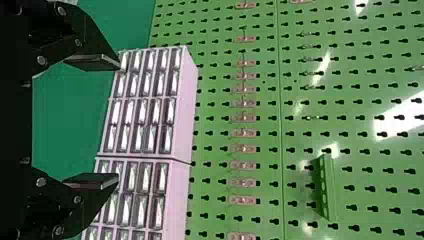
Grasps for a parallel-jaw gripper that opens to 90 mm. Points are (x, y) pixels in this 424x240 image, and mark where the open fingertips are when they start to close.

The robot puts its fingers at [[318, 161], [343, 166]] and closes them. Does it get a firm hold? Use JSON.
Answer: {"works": false, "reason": "off_balance"}

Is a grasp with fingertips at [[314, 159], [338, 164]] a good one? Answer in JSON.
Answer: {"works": false, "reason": "off_balance"}

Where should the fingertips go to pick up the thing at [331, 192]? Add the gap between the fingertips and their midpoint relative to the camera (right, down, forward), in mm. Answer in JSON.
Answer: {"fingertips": [[313, 186], [338, 188]], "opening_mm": 62, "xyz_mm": [293, 170, 556]}

